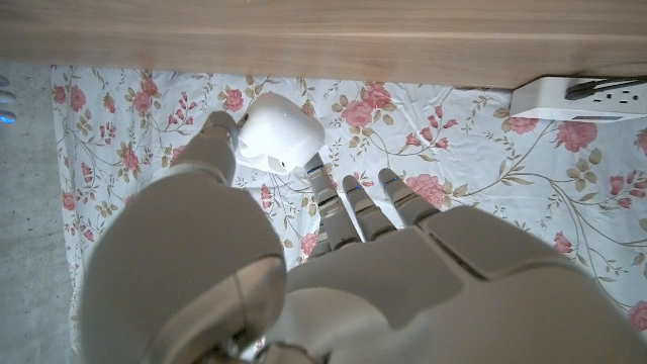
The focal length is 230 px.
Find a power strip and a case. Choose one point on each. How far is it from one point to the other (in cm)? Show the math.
Power strip: at (580, 98), depth ≈ 32.0 cm
Case: at (281, 135), depth ≈ 12.4 cm
Offset in the image plane ≈ 40.3 cm
Depth offset = 32.0 - 12.4 = 19.6 cm
Total distance = √(offset in the image plane² + depth offset²) = √(40.3² + 19.6²) = 44.8 cm
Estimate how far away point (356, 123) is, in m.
0.464
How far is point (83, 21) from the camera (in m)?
0.347
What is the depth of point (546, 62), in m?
0.303
